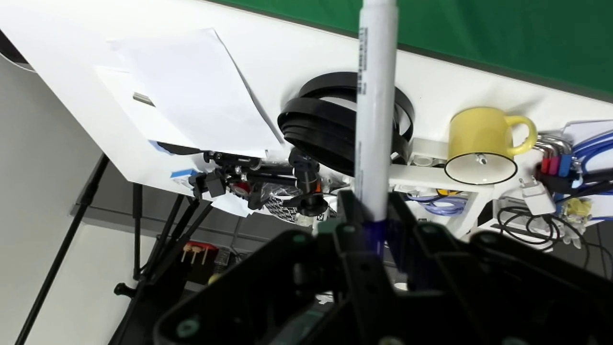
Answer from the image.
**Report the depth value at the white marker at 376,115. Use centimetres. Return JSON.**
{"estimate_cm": 14.1}

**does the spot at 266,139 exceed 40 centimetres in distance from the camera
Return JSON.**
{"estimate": true}

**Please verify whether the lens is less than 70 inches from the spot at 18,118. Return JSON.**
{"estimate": true}

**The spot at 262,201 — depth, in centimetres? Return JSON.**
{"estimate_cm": 92.8}

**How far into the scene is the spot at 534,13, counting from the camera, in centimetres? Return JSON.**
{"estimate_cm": 35.0}

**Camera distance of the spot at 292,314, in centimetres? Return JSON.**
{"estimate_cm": 11.7}

